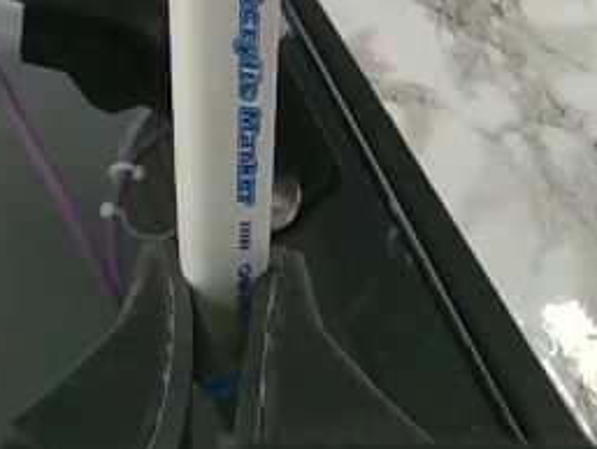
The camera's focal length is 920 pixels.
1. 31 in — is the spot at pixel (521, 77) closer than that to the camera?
yes
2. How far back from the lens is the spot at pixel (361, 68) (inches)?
About 18.1 in.
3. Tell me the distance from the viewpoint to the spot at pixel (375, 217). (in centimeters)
Around 42.7 cm.
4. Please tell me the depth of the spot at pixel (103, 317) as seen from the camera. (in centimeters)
52.8 cm from the camera.
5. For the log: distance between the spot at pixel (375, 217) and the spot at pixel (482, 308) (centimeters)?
I get 7.4 cm.
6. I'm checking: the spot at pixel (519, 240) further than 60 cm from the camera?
no
